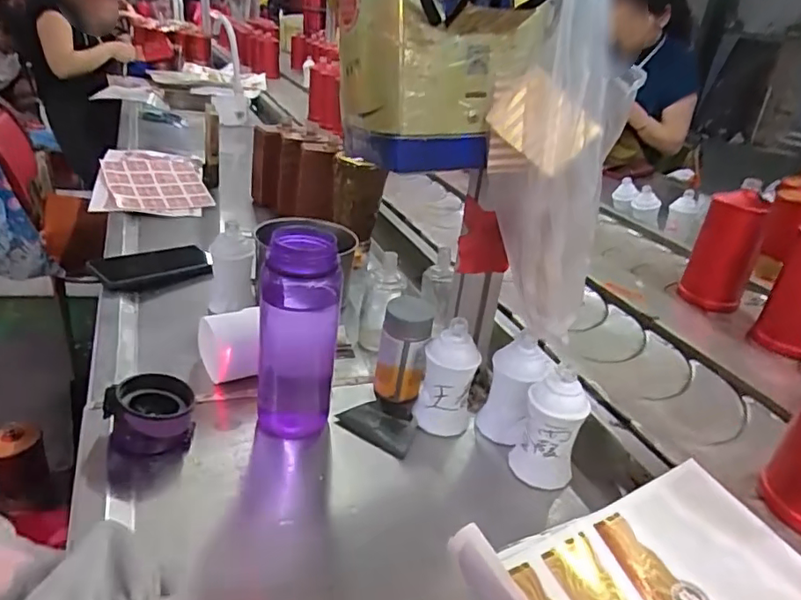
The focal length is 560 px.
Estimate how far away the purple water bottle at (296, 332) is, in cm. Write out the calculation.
Edges: (302, 225), (298, 438)
True size ≈ 20.4 cm
Size in pixels = √((302 − 298)² + (438 − 225)²) = 213 px
Distance from the camera = focal length × true size ÷ size in pixels = 560 × 20.4 ÷ 213 = 53.6 cm
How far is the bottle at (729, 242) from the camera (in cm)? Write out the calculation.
Edges: (750, 186), (702, 310)
True size ≈ 20.1 cm
Size in pixels = √((750 − 702)² + (310 − 186)²) = 133 px
Distance from the camera = focal length × true size ÷ size in pixels = 560 × 20.1 ÷ 133 = 84.6 cm
